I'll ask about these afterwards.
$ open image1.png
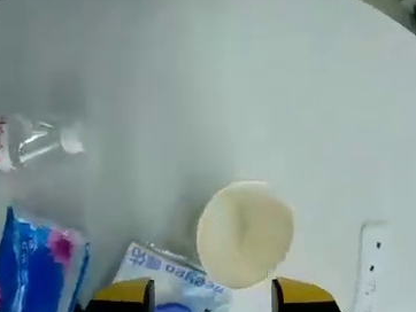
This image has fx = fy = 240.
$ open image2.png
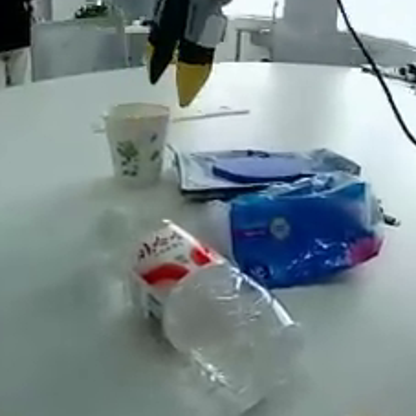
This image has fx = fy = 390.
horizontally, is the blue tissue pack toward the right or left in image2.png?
Right

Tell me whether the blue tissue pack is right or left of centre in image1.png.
Left

